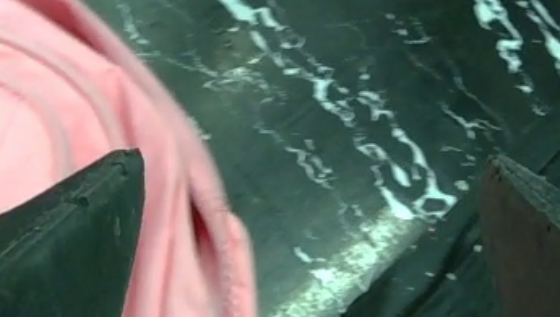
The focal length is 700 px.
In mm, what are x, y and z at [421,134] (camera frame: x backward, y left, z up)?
(-444, -91, 16)

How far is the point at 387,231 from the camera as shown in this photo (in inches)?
16.69

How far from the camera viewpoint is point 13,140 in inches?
11.58

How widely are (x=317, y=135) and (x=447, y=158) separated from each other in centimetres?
8.8

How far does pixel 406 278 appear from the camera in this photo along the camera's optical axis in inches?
16.64

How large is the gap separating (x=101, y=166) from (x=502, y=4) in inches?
16.41

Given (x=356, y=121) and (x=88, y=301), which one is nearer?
(x=88, y=301)

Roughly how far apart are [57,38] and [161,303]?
140 mm

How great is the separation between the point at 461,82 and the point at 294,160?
0.132 m

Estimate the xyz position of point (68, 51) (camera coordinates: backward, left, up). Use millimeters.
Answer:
(-342, 102, 52)

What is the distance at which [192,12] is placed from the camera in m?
0.418

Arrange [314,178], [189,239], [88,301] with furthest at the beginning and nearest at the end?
[314,178]
[189,239]
[88,301]

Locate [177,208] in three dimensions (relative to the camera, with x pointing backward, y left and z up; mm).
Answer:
(-312, 44, -21)

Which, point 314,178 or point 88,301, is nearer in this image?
point 88,301

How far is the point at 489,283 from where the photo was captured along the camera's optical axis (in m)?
0.438

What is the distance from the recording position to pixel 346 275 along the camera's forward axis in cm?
41.1

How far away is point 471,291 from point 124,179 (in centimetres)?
34.0

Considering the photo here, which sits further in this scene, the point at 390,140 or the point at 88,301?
the point at 390,140

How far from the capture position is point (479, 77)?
46.6 centimetres

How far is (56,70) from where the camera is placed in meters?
0.329

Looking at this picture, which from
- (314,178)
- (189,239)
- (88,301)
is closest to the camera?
(88,301)

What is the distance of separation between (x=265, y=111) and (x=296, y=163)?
1.41 inches

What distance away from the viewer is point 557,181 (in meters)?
0.470
